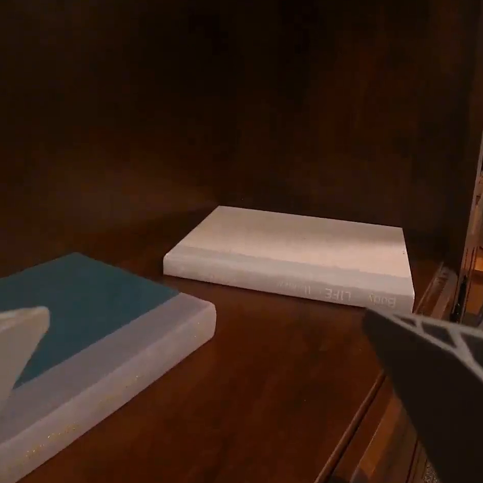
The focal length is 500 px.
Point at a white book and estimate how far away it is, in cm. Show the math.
Pixel: (288, 254)
Edge pixels: (182, 240), (409, 271)
Apparent size = √((409 - 182)² + (271 - 240)²) = 229 px
Physical size ≈ 23.4 cm
Depth = focal length · physical size / apparent size = 500 · 23.4 / 229 = 51.1 cm
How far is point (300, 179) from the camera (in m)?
0.675
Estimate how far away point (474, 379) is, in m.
0.073
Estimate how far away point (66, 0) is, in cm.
41.8
